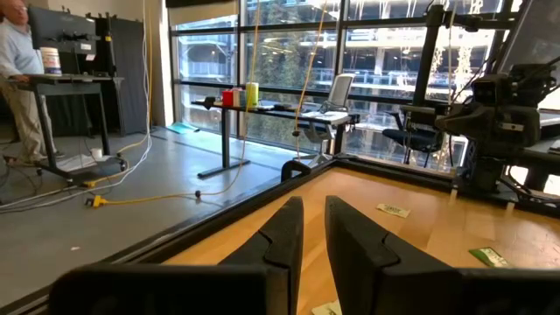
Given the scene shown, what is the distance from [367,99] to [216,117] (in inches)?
89.34

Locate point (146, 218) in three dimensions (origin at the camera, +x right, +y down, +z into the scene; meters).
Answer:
(-0.987, 0.418, 2.046)

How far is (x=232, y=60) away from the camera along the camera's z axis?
3.799 m

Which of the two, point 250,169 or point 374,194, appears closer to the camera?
point 374,194

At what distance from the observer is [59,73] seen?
2374mm

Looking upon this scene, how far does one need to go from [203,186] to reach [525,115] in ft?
8.159

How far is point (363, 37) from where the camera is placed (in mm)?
2852

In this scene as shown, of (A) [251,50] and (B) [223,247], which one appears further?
(A) [251,50]

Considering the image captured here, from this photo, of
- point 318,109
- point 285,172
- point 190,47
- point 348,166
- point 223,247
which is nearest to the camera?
point 223,247

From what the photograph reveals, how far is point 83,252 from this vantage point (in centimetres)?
163.8

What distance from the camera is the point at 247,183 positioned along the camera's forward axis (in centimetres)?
278.3

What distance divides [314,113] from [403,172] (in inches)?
64.53

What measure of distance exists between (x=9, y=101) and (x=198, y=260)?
10.353ft

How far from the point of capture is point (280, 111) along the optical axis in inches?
90.95

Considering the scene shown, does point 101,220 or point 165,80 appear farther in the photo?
point 165,80

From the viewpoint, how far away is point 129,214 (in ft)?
6.853

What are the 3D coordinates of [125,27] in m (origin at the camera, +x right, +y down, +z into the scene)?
(-2.024, -1.716, 3.616)

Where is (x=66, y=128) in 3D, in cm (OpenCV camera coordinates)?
(-252.2, -37.8, 326.5)

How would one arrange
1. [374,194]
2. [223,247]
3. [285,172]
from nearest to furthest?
[223,247] < [374,194] < [285,172]

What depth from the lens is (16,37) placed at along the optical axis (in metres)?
2.276

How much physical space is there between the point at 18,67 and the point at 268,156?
252.6 centimetres

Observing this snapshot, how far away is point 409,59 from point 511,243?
2.604 metres

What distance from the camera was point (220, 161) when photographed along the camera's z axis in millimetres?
3366
